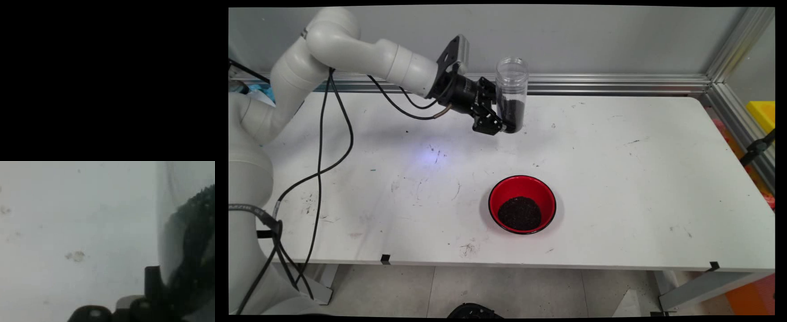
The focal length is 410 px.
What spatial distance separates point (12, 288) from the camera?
17.16 inches

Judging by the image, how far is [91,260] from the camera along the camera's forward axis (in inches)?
16.81

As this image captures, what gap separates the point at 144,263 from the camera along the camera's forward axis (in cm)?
40.7

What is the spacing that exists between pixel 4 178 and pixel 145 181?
7.29 inches

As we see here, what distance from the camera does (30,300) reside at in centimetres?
42.1

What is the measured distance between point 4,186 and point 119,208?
0.524 ft

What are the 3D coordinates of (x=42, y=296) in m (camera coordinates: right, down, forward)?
(-0.062, 0.053, 0.420)

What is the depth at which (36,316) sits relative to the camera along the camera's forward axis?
40.9 centimetres

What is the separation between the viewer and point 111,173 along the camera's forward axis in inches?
19.33

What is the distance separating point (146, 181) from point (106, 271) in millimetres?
120

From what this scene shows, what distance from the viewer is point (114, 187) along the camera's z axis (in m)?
0.477

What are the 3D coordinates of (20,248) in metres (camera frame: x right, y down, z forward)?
(-0.092, 0.008, 0.462)

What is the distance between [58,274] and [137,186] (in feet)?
0.433

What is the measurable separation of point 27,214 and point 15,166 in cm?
9.0

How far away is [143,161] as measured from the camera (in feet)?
1.601

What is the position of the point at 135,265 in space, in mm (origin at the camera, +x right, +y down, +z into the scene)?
(27, 24, 409)

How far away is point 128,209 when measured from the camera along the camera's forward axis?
0.452 metres

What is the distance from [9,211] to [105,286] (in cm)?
16.6
